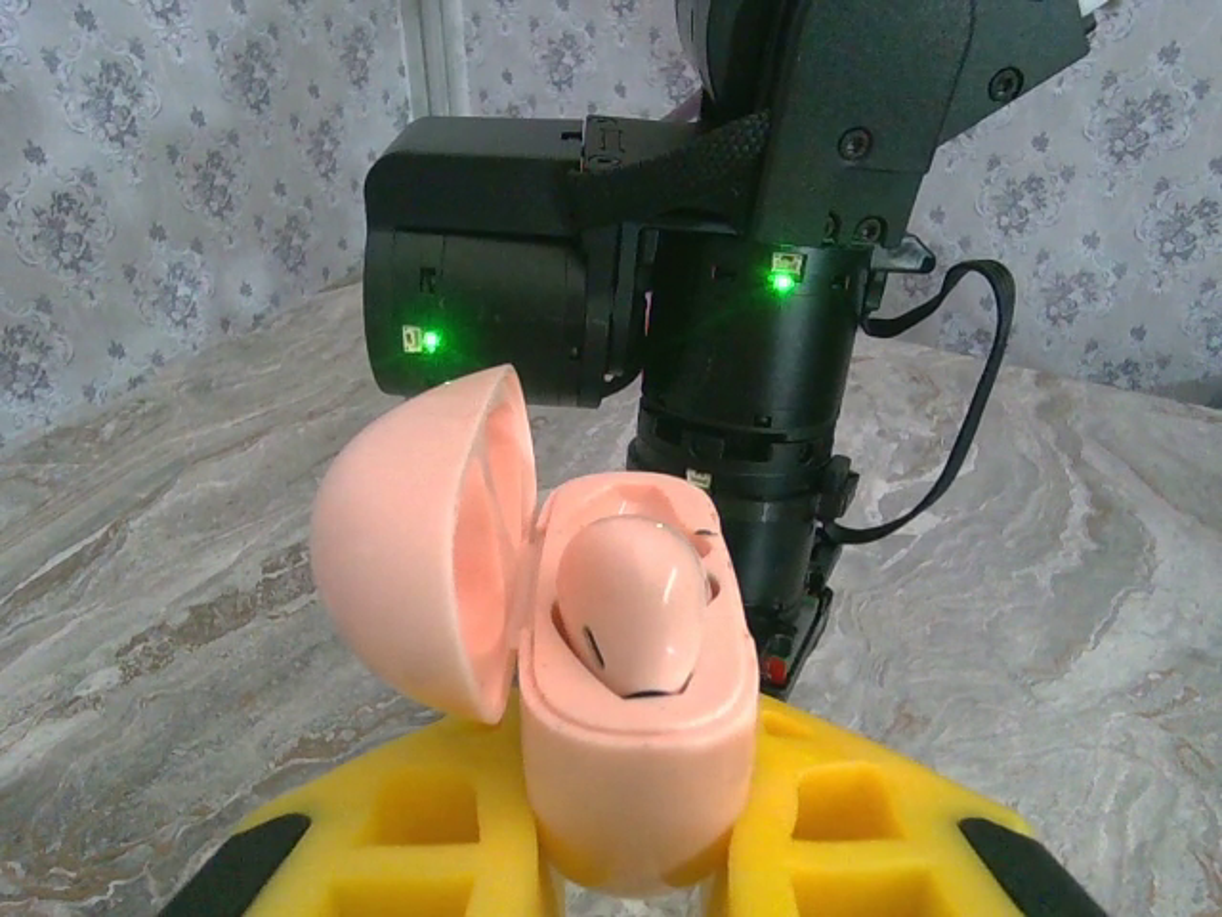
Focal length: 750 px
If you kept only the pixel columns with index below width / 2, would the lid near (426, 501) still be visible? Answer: yes
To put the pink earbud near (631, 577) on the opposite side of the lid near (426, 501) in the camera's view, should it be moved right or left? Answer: left
